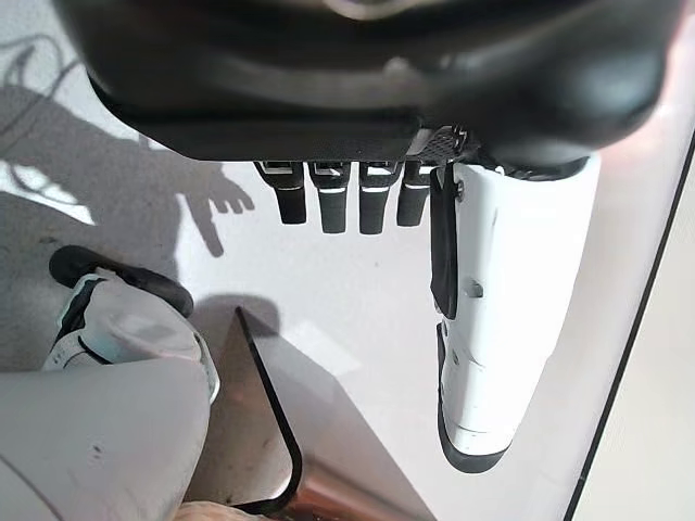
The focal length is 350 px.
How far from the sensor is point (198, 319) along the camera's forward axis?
0.557 metres

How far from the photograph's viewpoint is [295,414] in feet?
1.216
